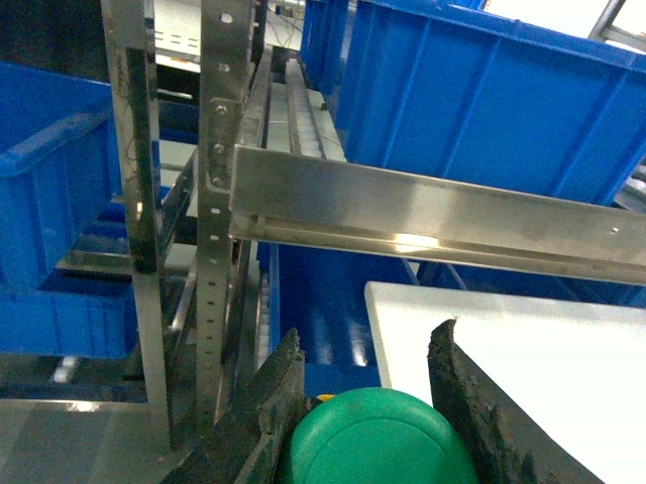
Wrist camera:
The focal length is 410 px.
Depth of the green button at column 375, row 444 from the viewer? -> About 7.2 cm
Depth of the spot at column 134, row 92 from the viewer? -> About 42.0 cm
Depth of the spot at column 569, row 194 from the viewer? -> About 45.0 cm
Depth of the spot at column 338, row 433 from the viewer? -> About 7.3 cm
